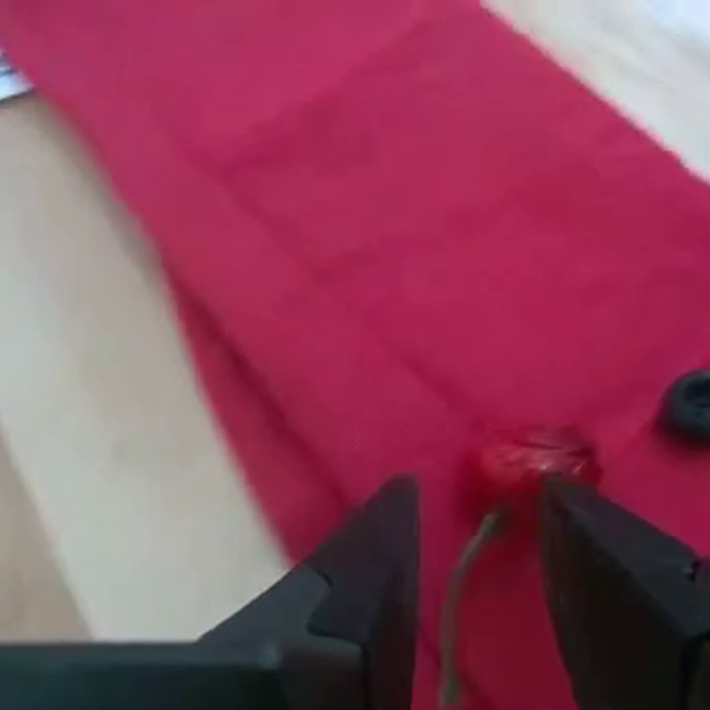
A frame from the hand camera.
Input: If you guide a person facing the camera toward the thin stem seen at (493,520) by clock directions, with 12 straight ahead, is it closer to 9 o'clock or 3 o'clock?
Output: 9 o'clock
Input: With the camera held level facing south, which way from centre lies the thin stem seen at (493,520), east or west?
Output: West
